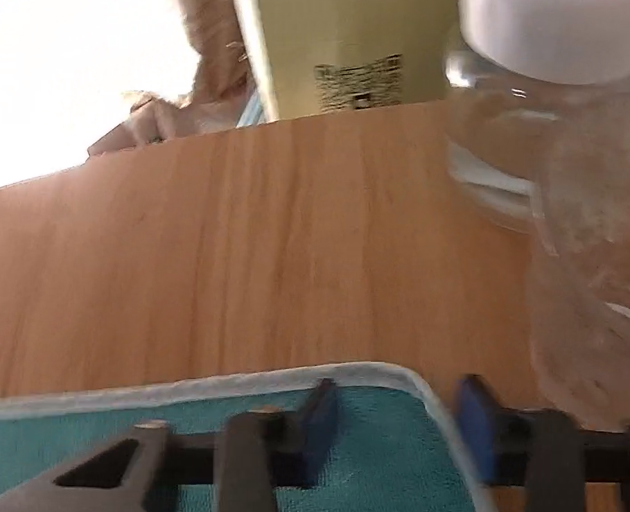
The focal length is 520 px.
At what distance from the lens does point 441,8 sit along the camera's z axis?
0.243 metres

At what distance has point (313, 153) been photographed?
0.900ft

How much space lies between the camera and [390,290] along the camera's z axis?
0.704ft

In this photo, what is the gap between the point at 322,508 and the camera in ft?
0.537

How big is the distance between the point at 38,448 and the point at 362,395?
148 millimetres

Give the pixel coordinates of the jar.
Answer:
[553, 20]

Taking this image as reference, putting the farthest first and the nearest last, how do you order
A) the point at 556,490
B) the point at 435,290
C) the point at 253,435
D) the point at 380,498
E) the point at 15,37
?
the point at 15,37, the point at 435,290, the point at 380,498, the point at 253,435, the point at 556,490

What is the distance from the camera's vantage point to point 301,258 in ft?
0.770

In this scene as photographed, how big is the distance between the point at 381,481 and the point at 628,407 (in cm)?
8.7

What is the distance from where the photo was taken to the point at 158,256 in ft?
0.836

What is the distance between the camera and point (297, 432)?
99mm

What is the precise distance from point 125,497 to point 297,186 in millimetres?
209

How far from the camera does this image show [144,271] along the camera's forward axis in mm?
251

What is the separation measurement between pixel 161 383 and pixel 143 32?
0.637 meters

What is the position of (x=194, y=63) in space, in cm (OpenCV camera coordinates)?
(-19.0, -28.6, 72.3)

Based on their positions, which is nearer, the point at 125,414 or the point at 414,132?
the point at 125,414

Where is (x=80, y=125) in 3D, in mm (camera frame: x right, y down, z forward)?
(-418, -226, 813)

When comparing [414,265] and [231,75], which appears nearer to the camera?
[414,265]
